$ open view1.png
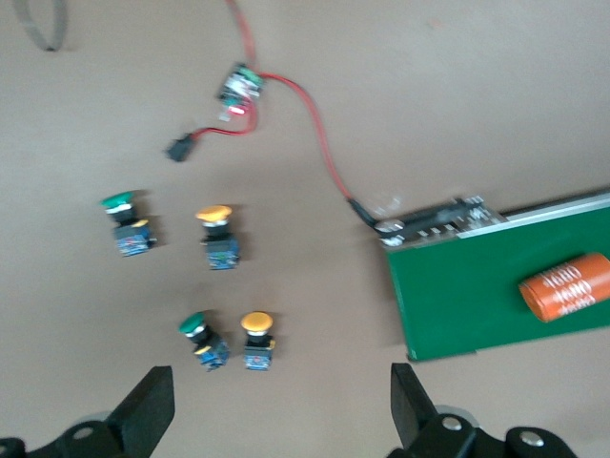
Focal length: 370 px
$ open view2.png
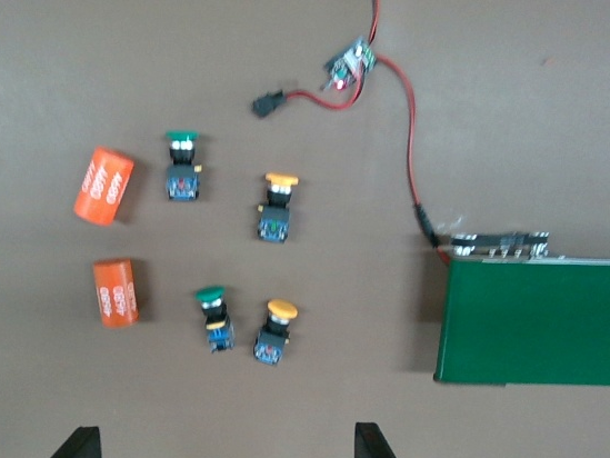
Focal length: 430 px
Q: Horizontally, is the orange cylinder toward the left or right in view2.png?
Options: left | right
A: left
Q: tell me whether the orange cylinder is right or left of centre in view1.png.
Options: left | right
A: right
